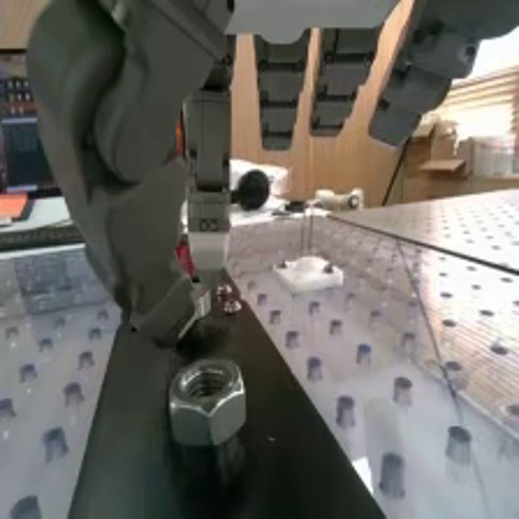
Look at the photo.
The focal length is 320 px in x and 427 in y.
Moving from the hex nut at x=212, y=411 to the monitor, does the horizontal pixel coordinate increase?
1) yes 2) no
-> 2
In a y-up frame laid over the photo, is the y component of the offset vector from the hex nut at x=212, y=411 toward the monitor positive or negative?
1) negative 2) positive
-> 2
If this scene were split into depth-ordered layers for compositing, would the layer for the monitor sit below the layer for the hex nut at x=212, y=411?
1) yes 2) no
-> 1
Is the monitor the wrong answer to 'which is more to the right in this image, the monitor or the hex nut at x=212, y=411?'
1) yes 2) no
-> 1
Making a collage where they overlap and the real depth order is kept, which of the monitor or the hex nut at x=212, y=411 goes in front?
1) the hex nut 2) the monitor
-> 1
